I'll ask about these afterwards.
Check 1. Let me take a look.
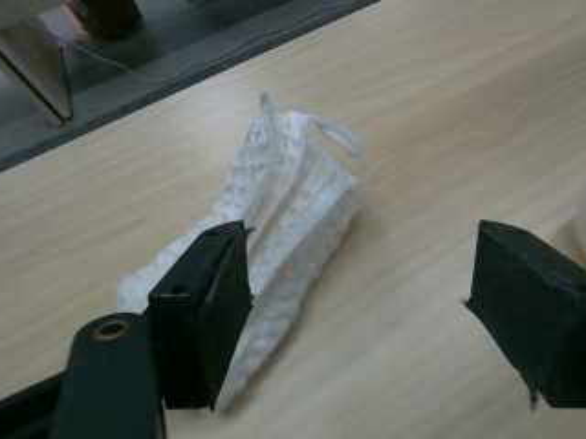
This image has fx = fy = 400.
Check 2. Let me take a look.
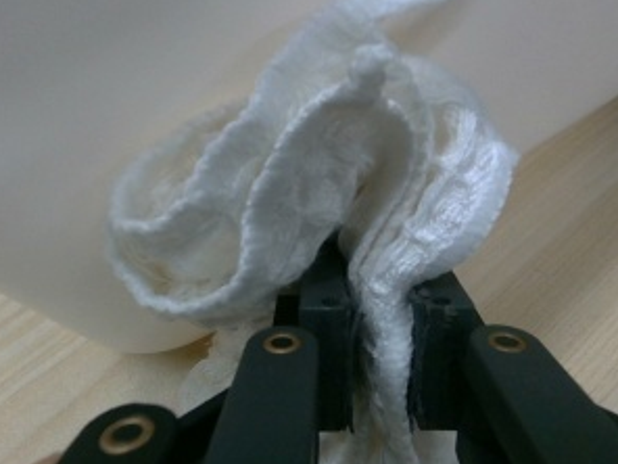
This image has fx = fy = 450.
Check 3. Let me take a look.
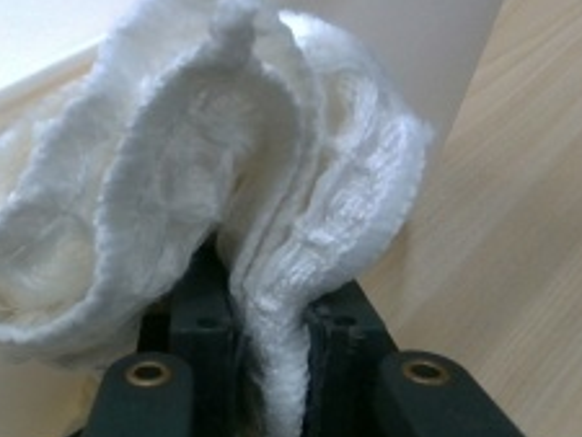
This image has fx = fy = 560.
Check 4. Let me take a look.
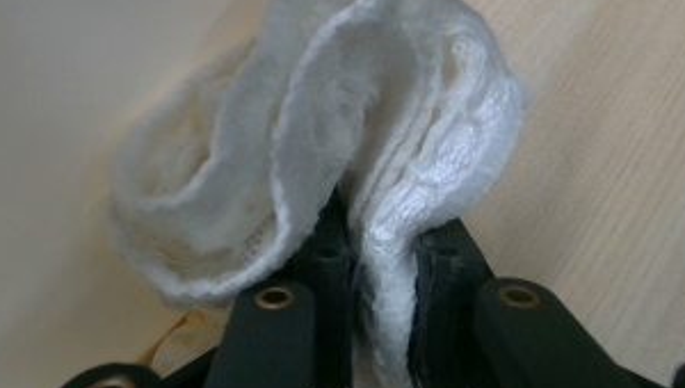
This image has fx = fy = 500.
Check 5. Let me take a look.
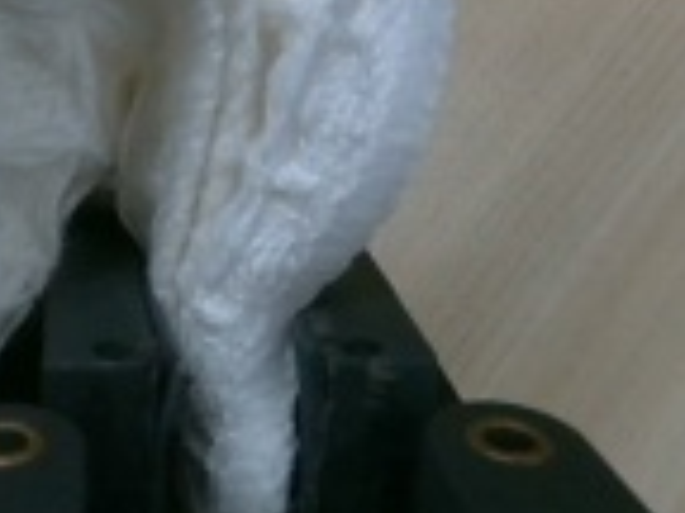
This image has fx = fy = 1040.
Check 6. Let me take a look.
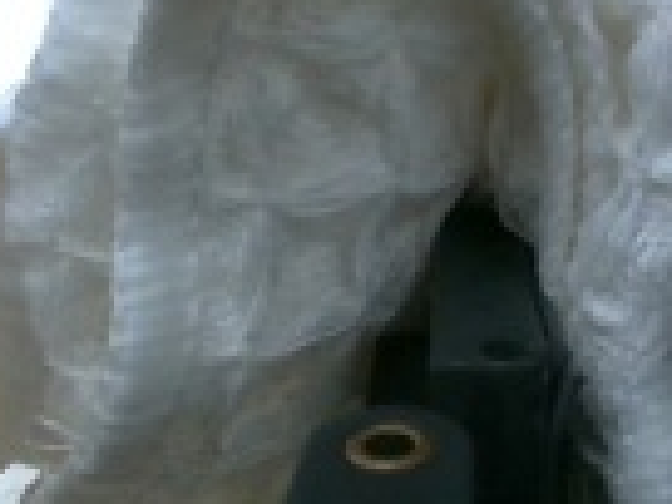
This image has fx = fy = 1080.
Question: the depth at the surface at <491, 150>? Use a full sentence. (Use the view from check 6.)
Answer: The distance between the lens and the surface at <491, 150> is 9.4 cm.

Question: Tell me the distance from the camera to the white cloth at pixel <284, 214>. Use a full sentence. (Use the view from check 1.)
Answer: The distance between the lens and the white cloth at pixel <284, 214> is 19.6 cm.

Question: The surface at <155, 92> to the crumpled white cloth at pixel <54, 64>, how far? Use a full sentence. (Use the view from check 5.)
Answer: The distance from the surface at <155, 92> to the crumpled white cloth at pixel <54, 64> is 0.9 cm.

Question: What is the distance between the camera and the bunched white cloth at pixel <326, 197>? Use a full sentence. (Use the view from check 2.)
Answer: The camera is separated from the bunched white cloth at pixel <326, 197> by 8.8 cm.

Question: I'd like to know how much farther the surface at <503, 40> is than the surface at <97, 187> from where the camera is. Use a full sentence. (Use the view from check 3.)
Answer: The extra depth of the surface at <503, 40> over the surface at <97, 187> is 23.8 cm.

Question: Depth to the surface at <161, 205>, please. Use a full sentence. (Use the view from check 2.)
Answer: The surface at <161, 205> appears at a camera distance of 8.4 cm.

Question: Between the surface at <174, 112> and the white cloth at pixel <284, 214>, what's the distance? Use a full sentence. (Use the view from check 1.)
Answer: The surface at <174, 112> and the white cloth at pixel <284, 214> are 17.8 cm apart.

